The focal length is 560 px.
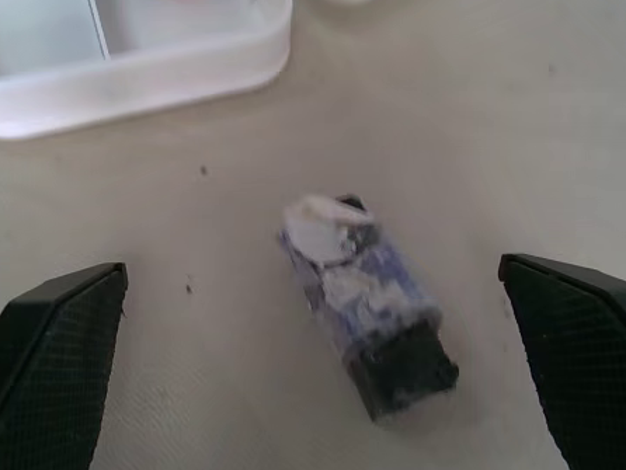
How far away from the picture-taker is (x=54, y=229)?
0.115m

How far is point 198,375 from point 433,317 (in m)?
0.044

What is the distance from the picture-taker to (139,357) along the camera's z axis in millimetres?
102

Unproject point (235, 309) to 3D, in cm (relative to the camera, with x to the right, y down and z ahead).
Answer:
(-1.6, 1.5, 11.1)

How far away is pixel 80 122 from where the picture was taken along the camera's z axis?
0.125 m

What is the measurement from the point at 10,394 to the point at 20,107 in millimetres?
79

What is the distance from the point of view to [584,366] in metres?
0.079

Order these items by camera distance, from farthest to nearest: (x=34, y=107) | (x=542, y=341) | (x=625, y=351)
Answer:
(x=34, y=107), (x=542, y=341), (x=625, y=351)

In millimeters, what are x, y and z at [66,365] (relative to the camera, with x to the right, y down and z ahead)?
(-33, 17, 71)

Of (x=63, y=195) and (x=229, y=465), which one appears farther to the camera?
(x=63, y=195)

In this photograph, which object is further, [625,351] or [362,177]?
[362,177]

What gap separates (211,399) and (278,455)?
1.6cm

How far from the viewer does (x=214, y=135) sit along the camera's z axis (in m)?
0.132

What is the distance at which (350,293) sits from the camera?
0.323 ft

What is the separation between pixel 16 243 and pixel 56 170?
20 millimetres

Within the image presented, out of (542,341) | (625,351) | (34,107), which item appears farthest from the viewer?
(34,107)

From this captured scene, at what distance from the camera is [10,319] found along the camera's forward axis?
6.8cm

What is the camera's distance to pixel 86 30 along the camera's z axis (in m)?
0.145

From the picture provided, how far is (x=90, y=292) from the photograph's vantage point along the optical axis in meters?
0.082

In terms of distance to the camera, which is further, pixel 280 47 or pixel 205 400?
pixel 280 47

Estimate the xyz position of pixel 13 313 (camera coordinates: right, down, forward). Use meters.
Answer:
(-0.039, 0.010, 0.068)

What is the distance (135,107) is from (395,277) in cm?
7.3
